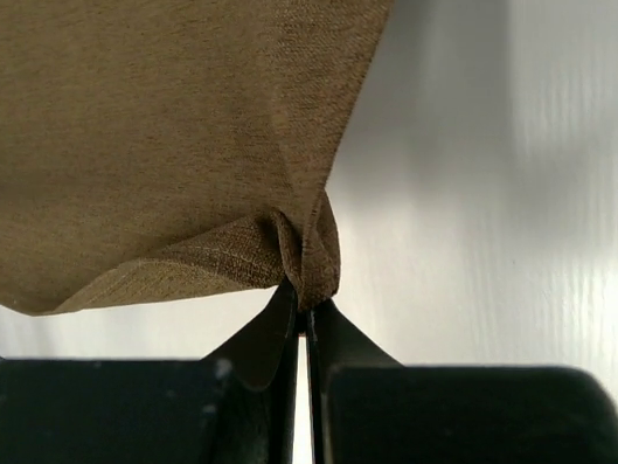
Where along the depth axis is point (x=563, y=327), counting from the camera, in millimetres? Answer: Approx. 195 millimetres.
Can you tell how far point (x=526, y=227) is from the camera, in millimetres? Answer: Approx. 194 millimetres.
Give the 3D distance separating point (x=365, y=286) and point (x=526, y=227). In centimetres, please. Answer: Approx. 9.2 centimetres.
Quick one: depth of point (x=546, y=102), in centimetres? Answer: Approx. 17.8 centimetres.
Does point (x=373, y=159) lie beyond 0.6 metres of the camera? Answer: No.
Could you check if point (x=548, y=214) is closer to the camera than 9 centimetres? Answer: No.
